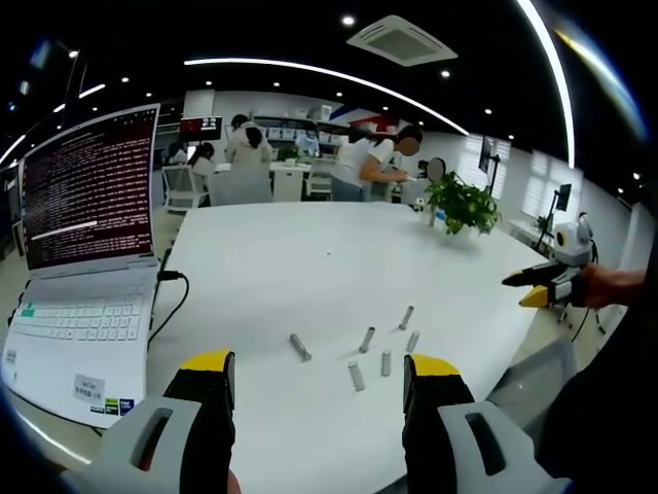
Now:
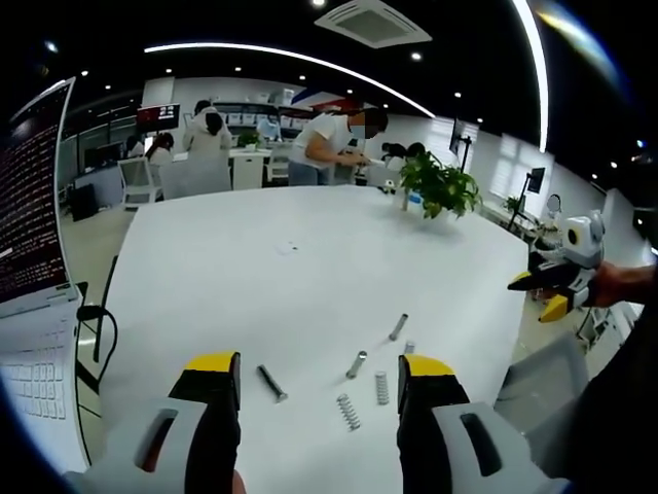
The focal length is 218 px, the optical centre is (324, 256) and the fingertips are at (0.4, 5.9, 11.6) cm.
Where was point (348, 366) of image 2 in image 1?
[360, 342]
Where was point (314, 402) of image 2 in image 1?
[330, 366]
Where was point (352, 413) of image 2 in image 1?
[359, 378]
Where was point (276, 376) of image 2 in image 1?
[304, 342]
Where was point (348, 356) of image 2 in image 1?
[362, 336]
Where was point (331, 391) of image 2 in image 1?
[345, 359]
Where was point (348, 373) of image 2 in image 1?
[360, 348]
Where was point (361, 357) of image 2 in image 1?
[370, 331]
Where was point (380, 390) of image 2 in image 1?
[385, 365]
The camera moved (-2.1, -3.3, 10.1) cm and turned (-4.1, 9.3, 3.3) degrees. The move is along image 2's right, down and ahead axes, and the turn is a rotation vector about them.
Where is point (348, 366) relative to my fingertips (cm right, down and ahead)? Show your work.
In image 1: (360, 342)
Lens distortion: too large to triangulate
Estimated depth: about 29.8 cm
Right of the camera: about 3.6 cm
Down from the camera: about 16.6 cm
Offset = (right, down, depth) - fingertips = (3.6, 16.6, 29.8) - (0.4, 5.9, 11.6) = (3.2, 10.7, 18.2) cm
Between the fingers? no
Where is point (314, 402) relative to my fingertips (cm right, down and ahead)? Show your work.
In image 1: (330, 366)
Lens distortion: too large to triangulate
Estimated depth: about 24.0 cm
Right of the camera: about -1.3 cm
Down from the camera: about 19.2 cm
Offset = (right, down, depth) - fingertips = (-1.3, 19.2, 24.0) - (0.4, 5.9, 11.6) = (-1.7, 13.3, 12.4) cm
Between the fingers? no
